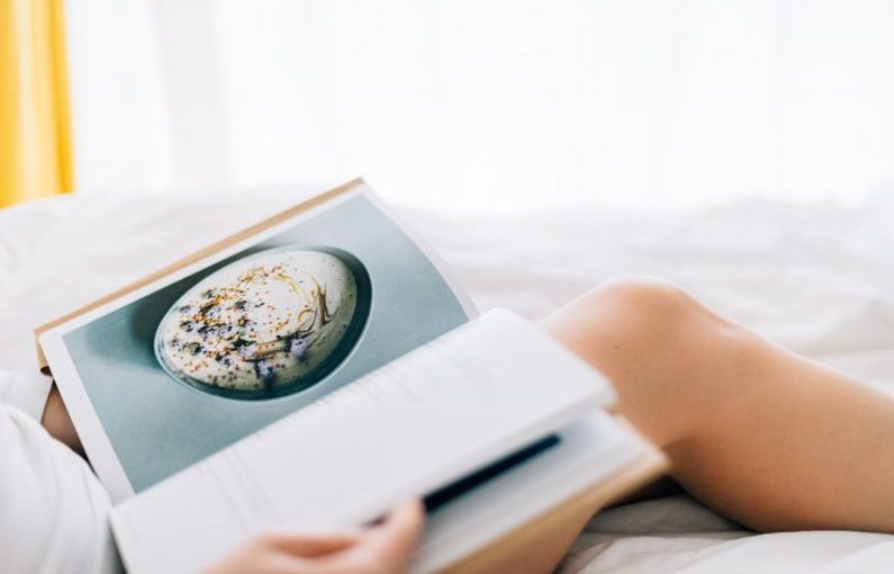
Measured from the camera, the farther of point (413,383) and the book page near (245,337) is the book page near (245,337).
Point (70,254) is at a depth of 107.4 centimeters.
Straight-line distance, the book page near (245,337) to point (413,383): 17.7 centimeters.
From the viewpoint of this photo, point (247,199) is 113.5 centimeters away.
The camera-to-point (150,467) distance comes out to 76.1 centimeters.
